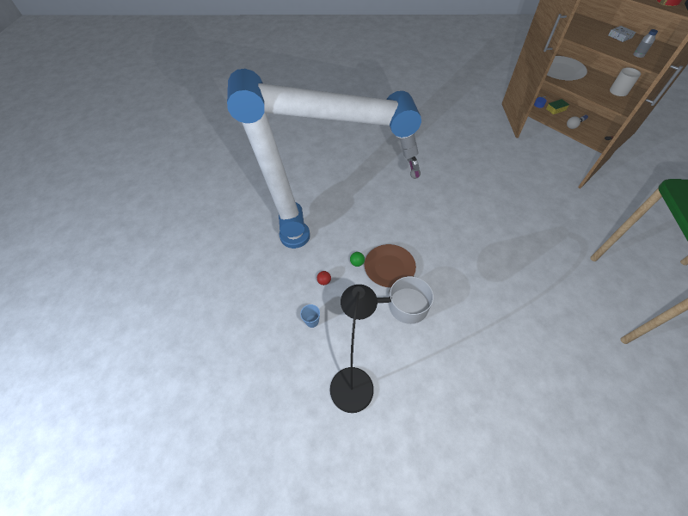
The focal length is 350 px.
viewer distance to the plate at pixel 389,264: 1.60 m
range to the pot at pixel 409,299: 1.49 m
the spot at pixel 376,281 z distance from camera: 1.53 m
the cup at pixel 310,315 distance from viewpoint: 1.46 m
